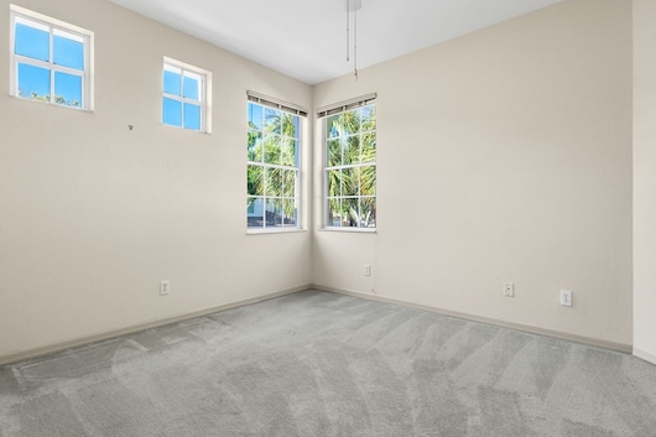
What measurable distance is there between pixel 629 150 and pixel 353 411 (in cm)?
278

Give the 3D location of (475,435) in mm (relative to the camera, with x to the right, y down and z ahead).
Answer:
(715, 1041, 1642)

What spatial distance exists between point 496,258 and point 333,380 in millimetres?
1985

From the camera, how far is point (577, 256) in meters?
2.77

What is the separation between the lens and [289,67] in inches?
166

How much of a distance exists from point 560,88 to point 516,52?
54cm

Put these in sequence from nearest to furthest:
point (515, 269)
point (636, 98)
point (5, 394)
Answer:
point (5, 394)
point (636, 98)
point (515, 269)

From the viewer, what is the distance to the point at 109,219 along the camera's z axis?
296cm

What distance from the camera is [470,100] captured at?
337 cm

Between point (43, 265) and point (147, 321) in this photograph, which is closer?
point (43, 265)

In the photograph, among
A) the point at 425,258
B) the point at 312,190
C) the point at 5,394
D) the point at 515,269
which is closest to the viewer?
the point at 5,394

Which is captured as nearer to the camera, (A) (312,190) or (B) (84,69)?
(B) (84,69)

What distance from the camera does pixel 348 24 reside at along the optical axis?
3145 mm

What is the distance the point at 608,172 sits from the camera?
2.62m

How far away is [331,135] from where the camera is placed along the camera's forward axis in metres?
4.75

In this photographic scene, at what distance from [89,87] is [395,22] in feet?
8.99

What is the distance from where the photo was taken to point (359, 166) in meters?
4.41

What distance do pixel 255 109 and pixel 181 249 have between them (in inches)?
75.2

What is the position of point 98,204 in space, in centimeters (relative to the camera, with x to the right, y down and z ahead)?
(-191, -12, 290)

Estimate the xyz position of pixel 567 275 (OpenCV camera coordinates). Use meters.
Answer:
(2.04, 0.48, 2.83)

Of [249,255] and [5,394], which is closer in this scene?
[5,394]

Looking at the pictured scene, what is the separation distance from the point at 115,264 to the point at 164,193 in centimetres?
75

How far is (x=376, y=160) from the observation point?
4.13 meters
